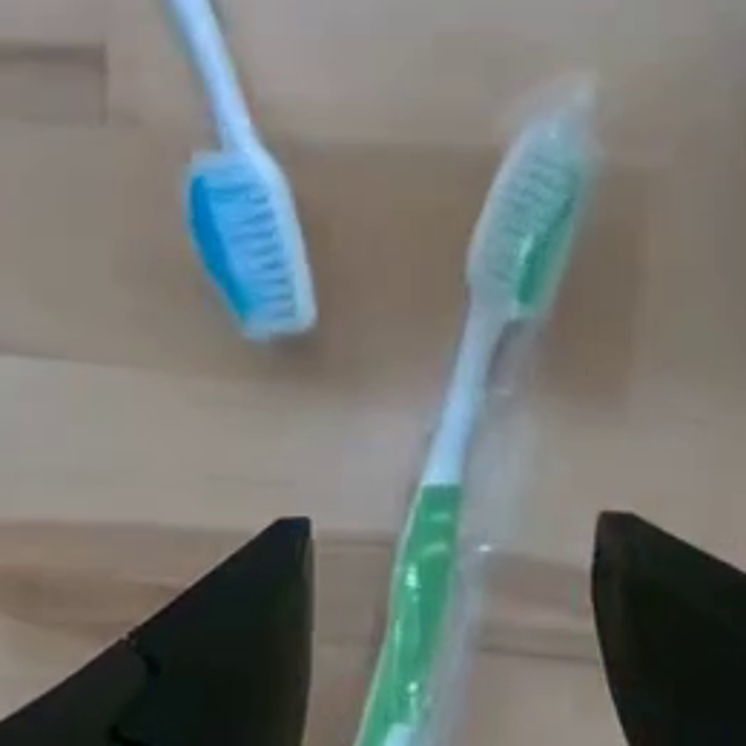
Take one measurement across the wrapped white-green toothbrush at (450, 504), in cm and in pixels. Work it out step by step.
Physical span: about 1.9 cm
Edges: (413, 495), (508, 518)
Apparent span = sqrt((508 - 413)^2 + (518 - 495)^2) = 98 px
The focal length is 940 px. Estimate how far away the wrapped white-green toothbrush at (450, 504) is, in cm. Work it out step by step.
Distance from the camera = focal length * physical span / apparent span = 940 * 1.9 / 98 = 18.2 cm
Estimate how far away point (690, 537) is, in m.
0.177
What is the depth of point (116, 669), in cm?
6.9
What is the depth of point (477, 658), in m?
0.188
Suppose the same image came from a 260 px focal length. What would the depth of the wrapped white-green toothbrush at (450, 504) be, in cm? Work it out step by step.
Distance from the camera = focal length * physical span / apparent span = 260 * 1.9 / 98 = 5.0 cm
